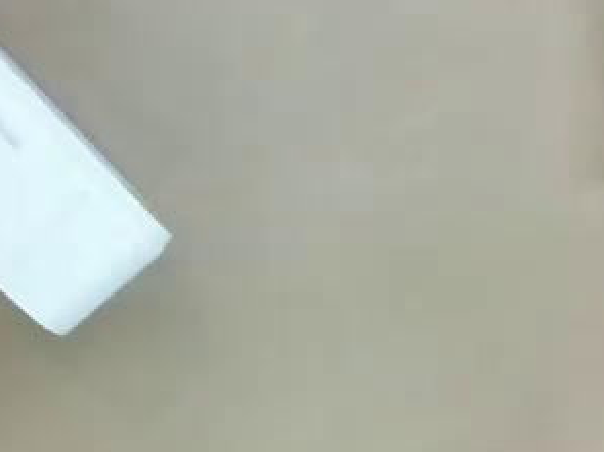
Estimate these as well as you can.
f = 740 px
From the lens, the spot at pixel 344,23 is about 12 in away.
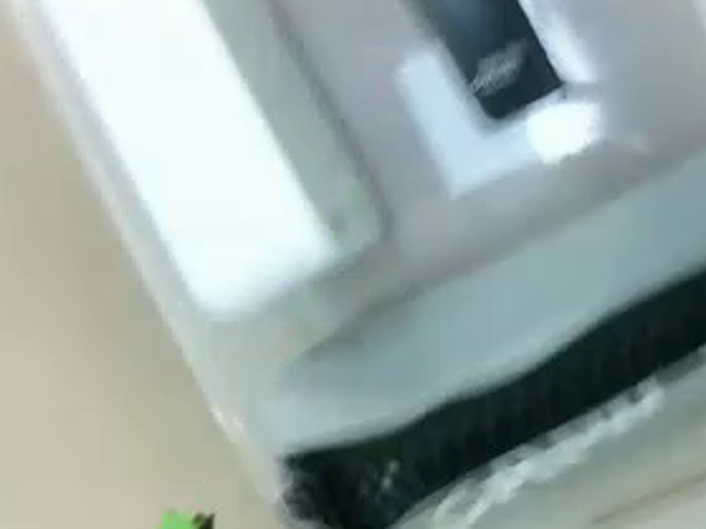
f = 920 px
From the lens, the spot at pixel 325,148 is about 12 in away.
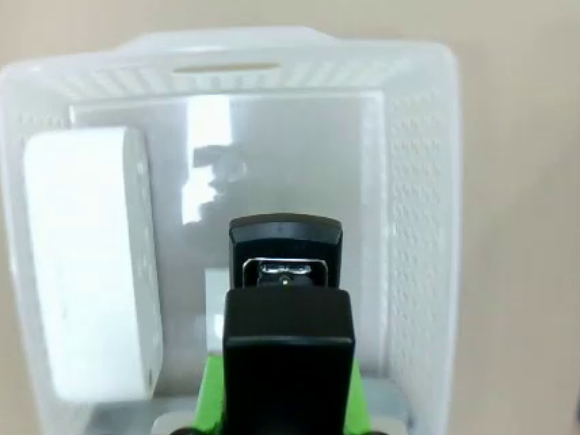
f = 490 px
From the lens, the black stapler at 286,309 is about 4 in away.
